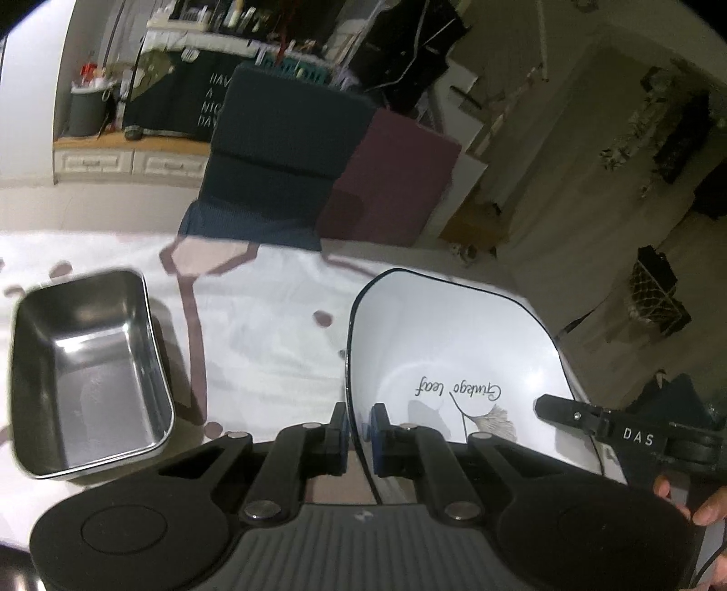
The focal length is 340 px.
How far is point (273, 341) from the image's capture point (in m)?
0.27

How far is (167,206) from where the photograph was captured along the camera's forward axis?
4.560ft

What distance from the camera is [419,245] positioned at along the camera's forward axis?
2.24 meters

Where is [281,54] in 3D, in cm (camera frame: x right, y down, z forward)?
(-38.1, -130.8, 116.5)

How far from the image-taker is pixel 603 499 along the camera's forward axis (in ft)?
0.17

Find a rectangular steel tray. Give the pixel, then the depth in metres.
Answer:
[86, 372], 0.178 metres

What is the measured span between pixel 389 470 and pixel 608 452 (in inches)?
18.71

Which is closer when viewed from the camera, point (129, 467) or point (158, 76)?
point (129, 467)

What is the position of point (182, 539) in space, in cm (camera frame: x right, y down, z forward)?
(-3.2, 3.7, 4.6)

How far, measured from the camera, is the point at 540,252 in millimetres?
2418

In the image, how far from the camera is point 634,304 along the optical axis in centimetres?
133.8

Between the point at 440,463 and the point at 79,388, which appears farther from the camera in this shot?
the point at 79,388

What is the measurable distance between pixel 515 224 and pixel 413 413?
9.627ft

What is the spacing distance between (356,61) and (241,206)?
1.05 metres

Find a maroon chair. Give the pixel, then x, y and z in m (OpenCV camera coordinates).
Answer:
(390, 182), at (0.149, -0.800, 1.678)

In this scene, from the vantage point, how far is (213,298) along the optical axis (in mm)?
271

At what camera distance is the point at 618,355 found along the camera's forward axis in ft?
5.89

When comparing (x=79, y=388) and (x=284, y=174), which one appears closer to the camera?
(x=79, y=388)

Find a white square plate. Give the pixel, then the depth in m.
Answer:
(455, 346), 0.217 m

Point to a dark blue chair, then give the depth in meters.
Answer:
(285, 149), 0.792 meters

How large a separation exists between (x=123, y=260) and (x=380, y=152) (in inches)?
60.25
